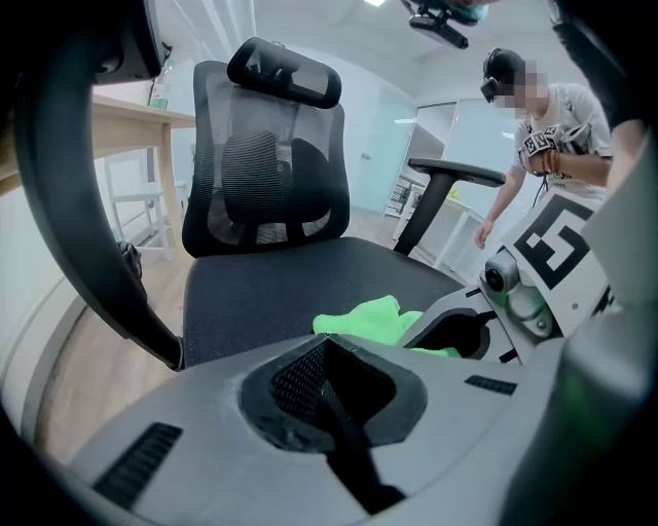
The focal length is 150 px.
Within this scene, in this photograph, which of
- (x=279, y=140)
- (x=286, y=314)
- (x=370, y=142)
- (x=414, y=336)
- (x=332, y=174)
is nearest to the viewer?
(x=414, y=336)

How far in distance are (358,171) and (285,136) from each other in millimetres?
2798

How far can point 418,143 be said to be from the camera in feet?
8.464

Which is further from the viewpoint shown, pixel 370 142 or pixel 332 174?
pixel 370 142

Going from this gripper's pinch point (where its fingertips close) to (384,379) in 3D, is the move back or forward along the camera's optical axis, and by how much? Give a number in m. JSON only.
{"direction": "back", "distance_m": 0.056}

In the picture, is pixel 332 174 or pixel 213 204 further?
pixel 332 174

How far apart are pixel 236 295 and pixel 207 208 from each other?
0.204 meters

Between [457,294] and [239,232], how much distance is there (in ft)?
1.317

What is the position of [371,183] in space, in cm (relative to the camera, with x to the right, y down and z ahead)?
(87.7, -152.0, 287.9)

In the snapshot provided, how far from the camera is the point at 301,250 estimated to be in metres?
0.364

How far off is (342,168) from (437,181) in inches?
11.28

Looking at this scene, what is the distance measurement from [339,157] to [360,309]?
481 millimetres

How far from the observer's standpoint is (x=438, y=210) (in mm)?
337

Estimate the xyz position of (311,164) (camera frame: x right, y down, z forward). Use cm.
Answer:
(-4.8, -26.4, 39.5)

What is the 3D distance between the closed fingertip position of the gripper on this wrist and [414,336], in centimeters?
7.2

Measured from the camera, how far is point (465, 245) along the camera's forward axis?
63.44 inches

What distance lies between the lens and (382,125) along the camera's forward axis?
7.446ft

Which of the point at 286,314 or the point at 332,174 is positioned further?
the point at 332,174

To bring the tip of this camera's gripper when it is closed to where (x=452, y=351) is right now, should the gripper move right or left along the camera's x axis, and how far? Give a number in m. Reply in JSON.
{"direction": "right", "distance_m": 0.102}

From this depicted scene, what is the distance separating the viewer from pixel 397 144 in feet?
8.255

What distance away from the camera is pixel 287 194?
374 mm

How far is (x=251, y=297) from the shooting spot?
0.622 ft

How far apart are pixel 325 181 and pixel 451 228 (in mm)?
2227

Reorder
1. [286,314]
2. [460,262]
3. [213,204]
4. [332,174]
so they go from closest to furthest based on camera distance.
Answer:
[286,314], [213,204], [332,174], [460,262]

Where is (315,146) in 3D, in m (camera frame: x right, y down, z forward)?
(-0.038, -0.331, 0.397)

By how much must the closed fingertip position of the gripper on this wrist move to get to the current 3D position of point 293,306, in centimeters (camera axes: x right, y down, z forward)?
(-5.3, 0.9, 8.3)

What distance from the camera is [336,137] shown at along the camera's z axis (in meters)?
0.440
